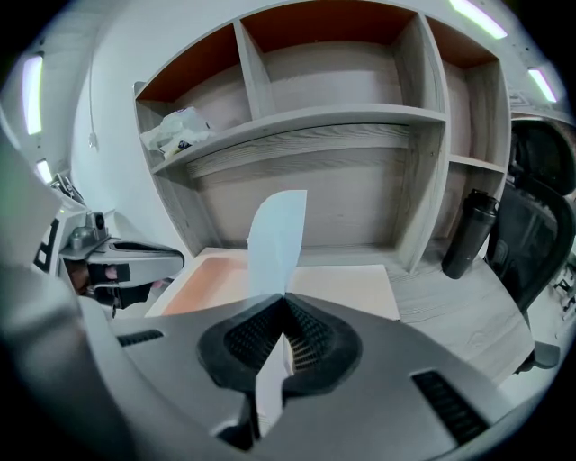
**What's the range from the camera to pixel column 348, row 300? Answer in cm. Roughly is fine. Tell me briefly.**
Pixel column 348, row 300 is at a depth of 25 centimetres.

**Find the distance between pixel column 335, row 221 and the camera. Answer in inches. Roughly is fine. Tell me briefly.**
The distance from the camera to pixel column 335, row 221 is 15 inches.

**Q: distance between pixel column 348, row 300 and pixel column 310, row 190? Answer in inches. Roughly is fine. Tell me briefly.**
Pixel column 310, row 190 lies at a distance from pixel column 348, row 300 of about 11 inches.

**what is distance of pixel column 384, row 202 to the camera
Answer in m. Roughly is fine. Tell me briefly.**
Pixel column 384, row 202 lies at roughly 0.31 metres from the camera.

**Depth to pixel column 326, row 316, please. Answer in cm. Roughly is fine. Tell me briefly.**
Pixel column 326, row 316 has a depth from the camera of 7 centimetres.

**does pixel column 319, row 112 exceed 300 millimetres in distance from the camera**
No.

